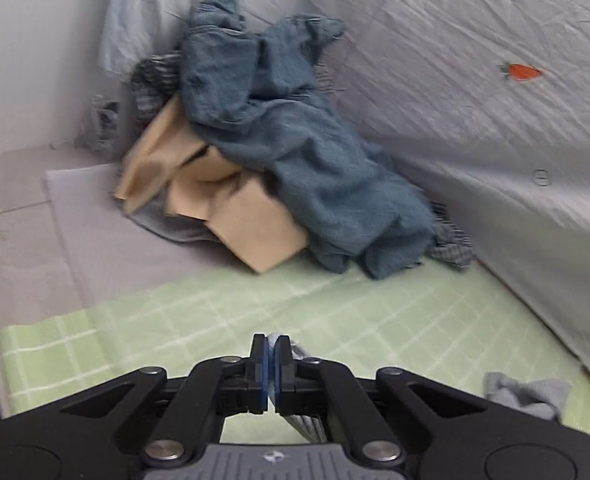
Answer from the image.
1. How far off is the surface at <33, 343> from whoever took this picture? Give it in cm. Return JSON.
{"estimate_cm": 23.3}
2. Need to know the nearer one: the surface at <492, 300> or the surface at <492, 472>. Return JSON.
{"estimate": "surface at <492, 472>"}
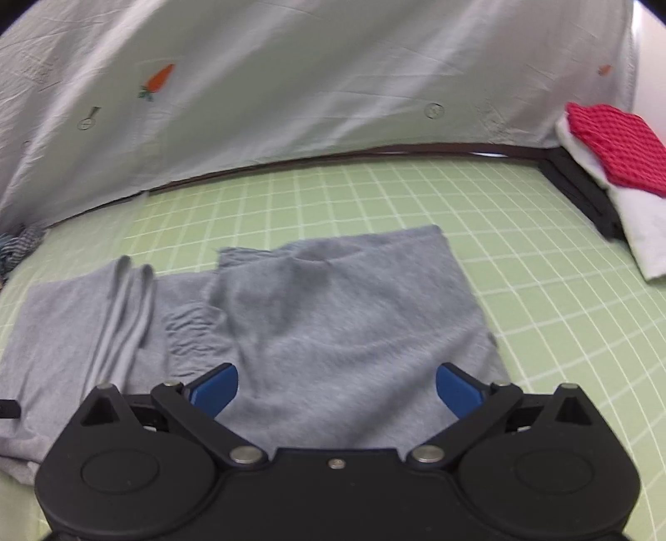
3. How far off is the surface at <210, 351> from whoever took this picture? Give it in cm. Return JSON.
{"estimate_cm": 21.7}
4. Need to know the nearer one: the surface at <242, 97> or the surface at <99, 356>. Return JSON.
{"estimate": "surface at <99, 356>"}
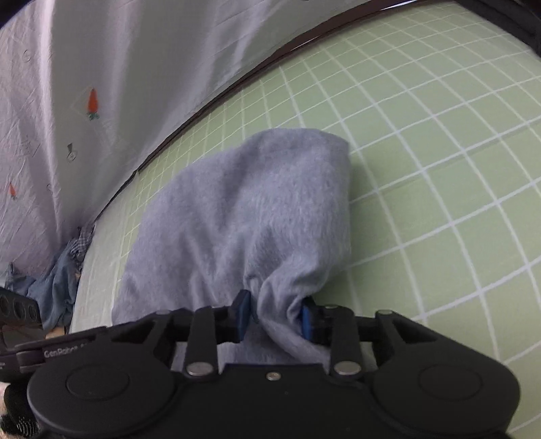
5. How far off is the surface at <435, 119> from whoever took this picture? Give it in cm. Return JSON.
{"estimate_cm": 16.1}
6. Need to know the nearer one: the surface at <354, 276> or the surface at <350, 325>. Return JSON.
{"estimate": "surface at <350, 325>"}
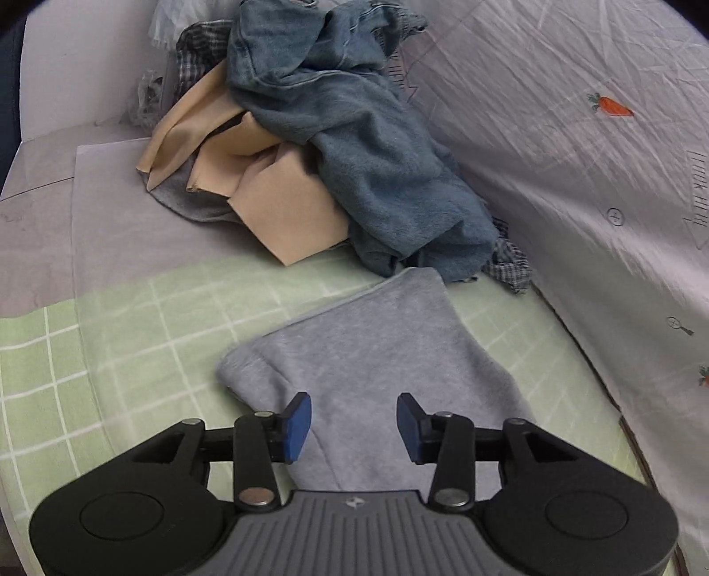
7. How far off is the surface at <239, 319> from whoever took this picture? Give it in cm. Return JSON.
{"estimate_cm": 23.1}
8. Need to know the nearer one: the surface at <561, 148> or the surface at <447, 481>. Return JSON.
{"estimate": "surface at <447, 481>"}
